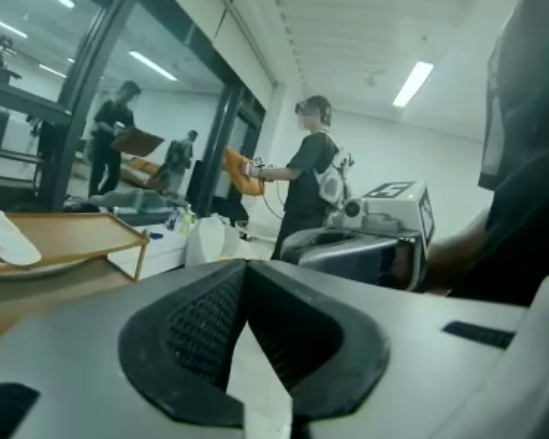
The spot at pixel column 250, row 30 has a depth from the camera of 187 cm.
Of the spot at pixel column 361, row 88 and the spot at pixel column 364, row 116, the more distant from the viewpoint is the spot at pixel column 364, row 116.
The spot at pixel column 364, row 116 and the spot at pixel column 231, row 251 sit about 366 cm from each other.
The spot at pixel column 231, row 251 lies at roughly 225 cm from the camera.
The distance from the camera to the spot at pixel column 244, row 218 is 295 cm.
